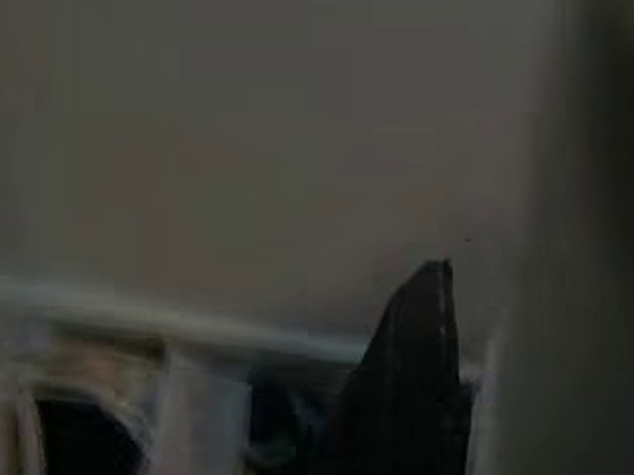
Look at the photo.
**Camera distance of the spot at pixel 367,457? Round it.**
8 cm.

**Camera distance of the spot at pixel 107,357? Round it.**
73 cm.

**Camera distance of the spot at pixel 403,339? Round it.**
9 cm.

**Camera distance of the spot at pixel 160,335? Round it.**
72 cm.

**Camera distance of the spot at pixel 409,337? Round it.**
9 cm.

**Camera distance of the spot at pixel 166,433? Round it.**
71 cm.

